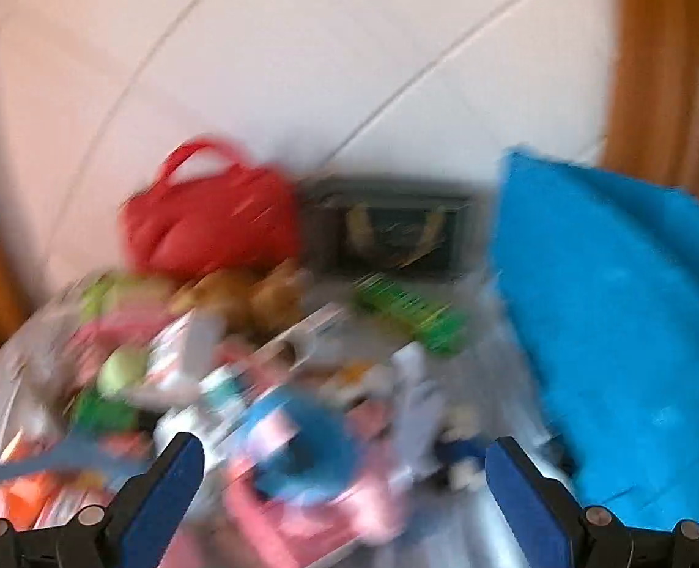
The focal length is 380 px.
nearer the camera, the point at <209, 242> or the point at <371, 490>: The point at <371, 490>
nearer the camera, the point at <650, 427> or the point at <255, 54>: The point at <650, 427>
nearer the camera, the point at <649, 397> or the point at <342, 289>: The point at <649, 397>
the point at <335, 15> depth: 22.1 inches
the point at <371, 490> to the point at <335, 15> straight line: 28.8 inches
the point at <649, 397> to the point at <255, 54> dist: 29.2 inches
